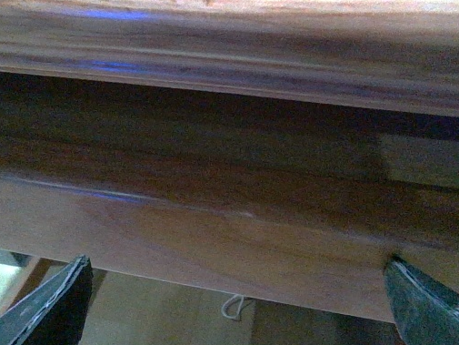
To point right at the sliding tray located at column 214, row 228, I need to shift 0.5 cm left and 0.6 cm up.
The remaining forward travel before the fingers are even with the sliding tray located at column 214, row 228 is 1.1 cm.
